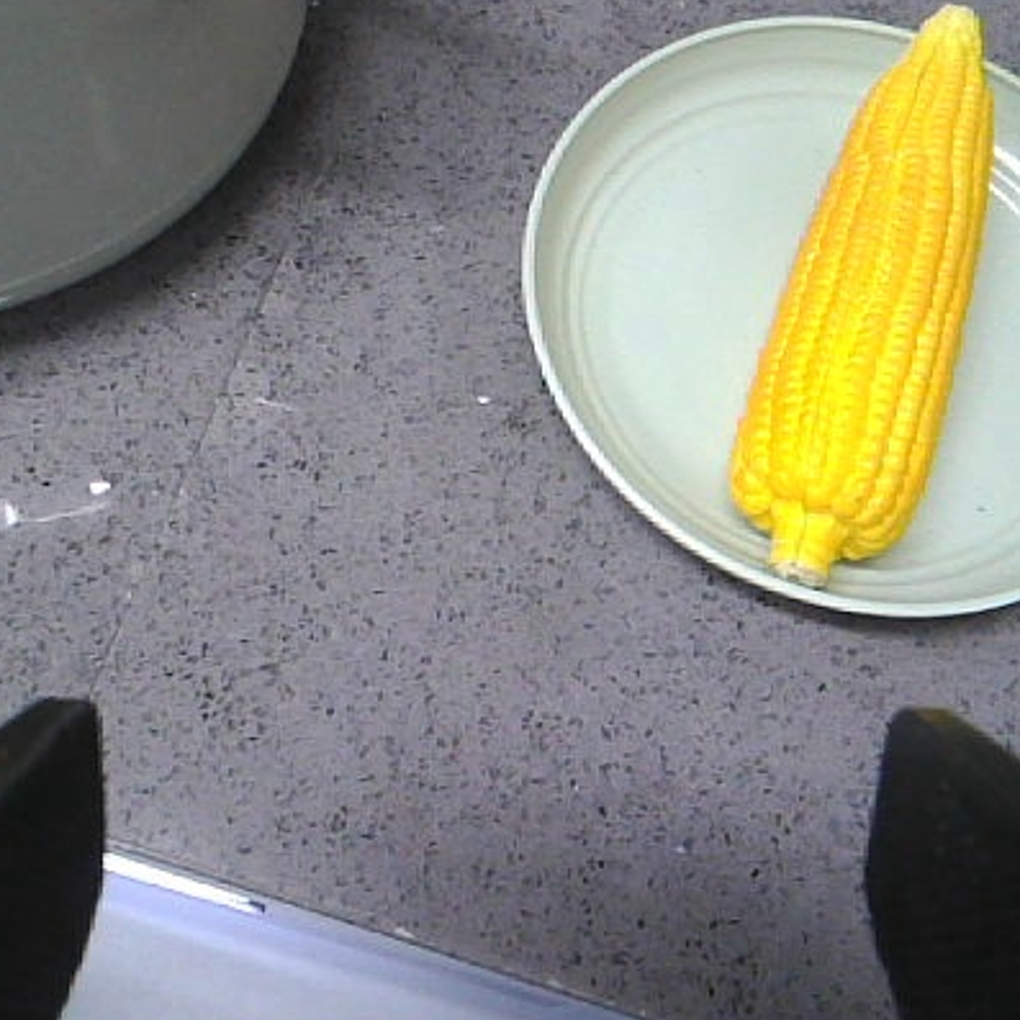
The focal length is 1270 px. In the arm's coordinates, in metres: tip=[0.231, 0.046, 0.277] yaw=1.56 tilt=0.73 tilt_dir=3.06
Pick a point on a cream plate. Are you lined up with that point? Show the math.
Cream plate: pixel (682, 186)
Where the gripper would land if lowered vertically: (423, 898)
Offset right in the image ≈ 0.072 m
Offset up in the image ≈ 0.212 m
Image right, in the arm's axes = (cos(yaw), sin(yaw)) = (cos(1.56), sin(1.56)) = (0.011, 1.000)
Image up, in the arm's axes = (-sin(yaw), cos(yaw)) = (-1.000, 0.011)
Move = offset right × image right + offset up × image up = 0.072 × (0.011, 1.000) + 0.212 × (-1.000, 0.011) = (-0.211, 0.074) m
New position = tip + move = (0.231, 0.046) + (-0.211, 0.074) = (0.020, 0.120) m
Length of the move = √((-0.211)² + 0.074²) = 0.224 m
Lined up (within 0.02 m)? 0.224 ≥ 0.02, so no
